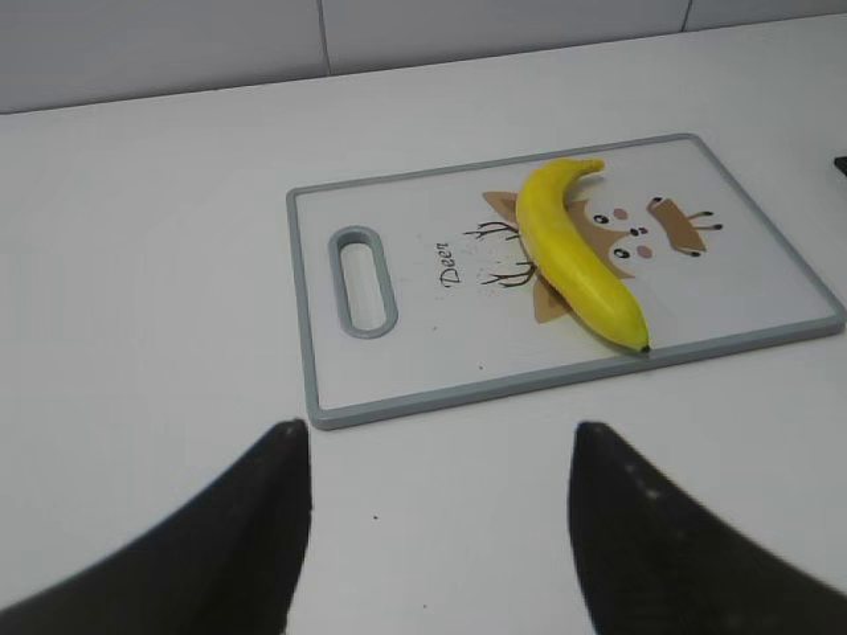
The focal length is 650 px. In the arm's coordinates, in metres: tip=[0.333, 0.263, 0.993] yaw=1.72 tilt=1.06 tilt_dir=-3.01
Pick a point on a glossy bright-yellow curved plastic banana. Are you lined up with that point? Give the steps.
Glossy bright-yellow curved plastic banana: at (575, 249)
Going straight down, the gripper lands: below the image
Offset right in the image ≈ 0.103 m
Offset up in the image ≈ 0.257 m
Image right, in the arm's axes = (cos(yaw), sin(yaw)) = (cos(1.72), sin(1.72)) = (-0.149, 0.989)
Image up, in the arm's axes = (-sin(yaw), cos(yaw)) = (-0.989, -0.149)
Move = offset right · image right + offset up · image up = 0.103 · (-0.149, 0.989) + 0.257 · (-0.989, -0.149) = (-0.270, 0.064) m
Goal = tip + move = (0.333, 0.263) + (-0.270, 0.064) = (0.063, 0.327) m
Distance to move = √((-0.270)² + 0.064²) = 0.277 m
Lined up (within 0.02 m)? 0.277 ≥ 0.02, so no
